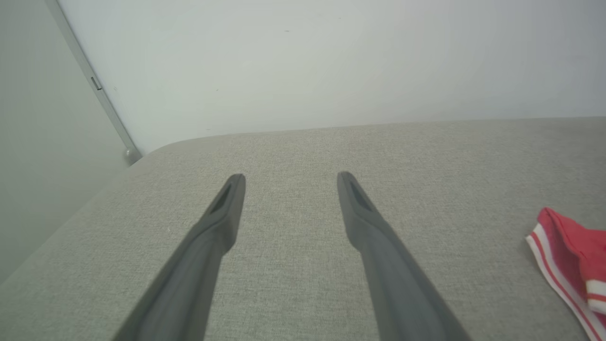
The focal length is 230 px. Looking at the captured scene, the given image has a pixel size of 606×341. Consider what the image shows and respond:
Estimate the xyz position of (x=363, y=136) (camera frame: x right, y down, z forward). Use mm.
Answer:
(105, -46, 395)

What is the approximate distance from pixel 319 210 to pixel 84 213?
33.5 cm

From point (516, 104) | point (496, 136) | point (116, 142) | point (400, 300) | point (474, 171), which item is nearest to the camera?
point (400, 300)

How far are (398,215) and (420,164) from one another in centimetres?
10.0

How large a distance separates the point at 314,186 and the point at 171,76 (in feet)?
1.883

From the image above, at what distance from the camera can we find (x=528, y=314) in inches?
5.80

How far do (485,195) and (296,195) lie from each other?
0.203 m

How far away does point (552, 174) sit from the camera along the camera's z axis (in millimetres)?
248

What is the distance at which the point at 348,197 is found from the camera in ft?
0.290

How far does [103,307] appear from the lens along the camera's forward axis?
18.8 centimetres

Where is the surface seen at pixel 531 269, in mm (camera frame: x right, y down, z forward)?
(179, 84, 169)

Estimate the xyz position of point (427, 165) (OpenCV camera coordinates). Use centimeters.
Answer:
(16.0, 0.3, 29.1)

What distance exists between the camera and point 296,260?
0.668 feet

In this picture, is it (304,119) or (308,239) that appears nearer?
(308,239)

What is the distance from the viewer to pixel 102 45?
0.598 m

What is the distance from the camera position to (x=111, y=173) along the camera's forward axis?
2.279ft

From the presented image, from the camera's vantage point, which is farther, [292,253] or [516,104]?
[516,104]

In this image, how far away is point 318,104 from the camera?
24.25 inches

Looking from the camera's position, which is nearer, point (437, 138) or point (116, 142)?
point (437, 138)

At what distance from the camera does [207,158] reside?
38.8 cm

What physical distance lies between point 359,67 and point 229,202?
1.814 ft

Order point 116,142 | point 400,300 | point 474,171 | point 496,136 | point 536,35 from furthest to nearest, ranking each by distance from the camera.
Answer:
point 116,142
point 536,35
point 496,136
point 474,171
point 400,300

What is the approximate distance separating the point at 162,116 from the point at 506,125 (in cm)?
84.4
